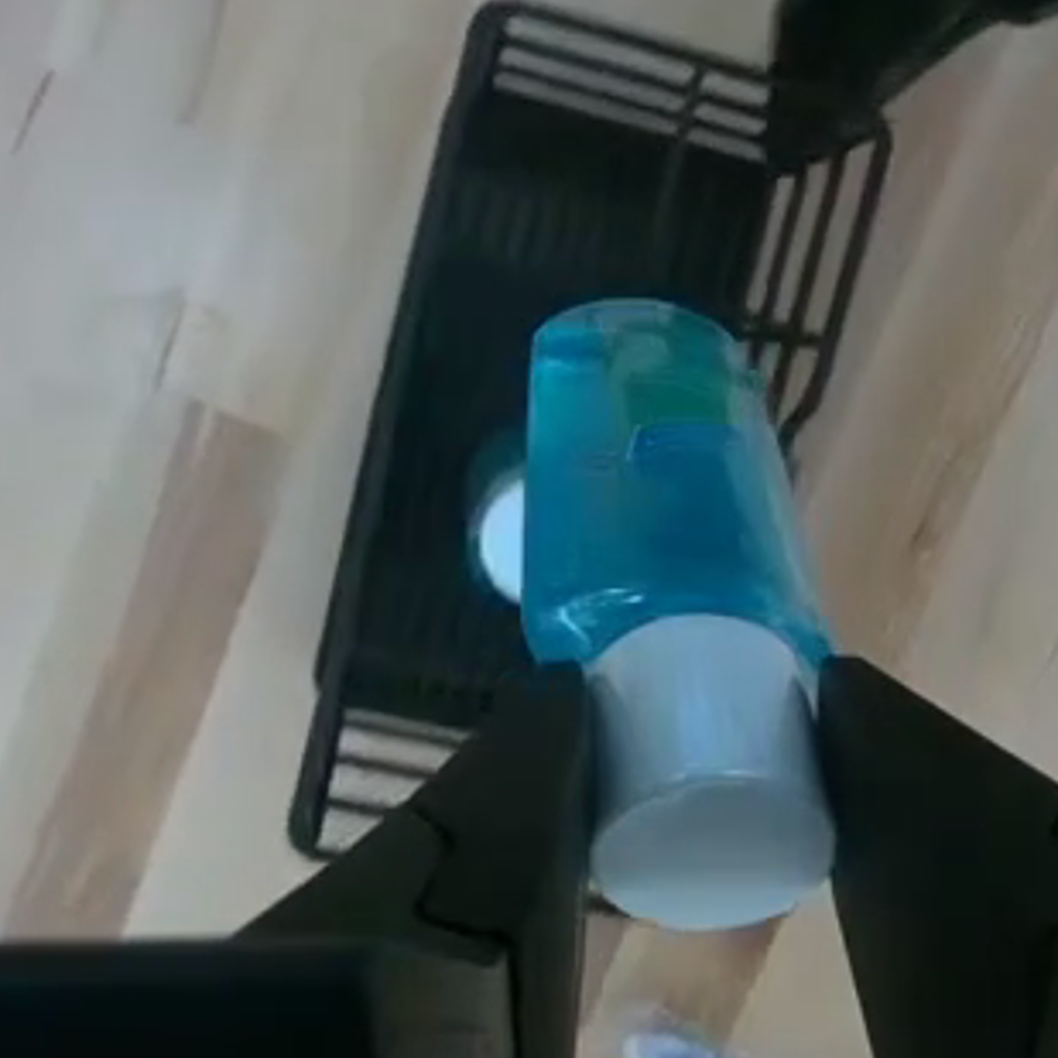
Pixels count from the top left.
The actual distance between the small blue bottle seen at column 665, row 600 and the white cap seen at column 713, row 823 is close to 2.5 centimetres.
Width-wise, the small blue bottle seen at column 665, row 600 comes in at 3.0 centimetres.
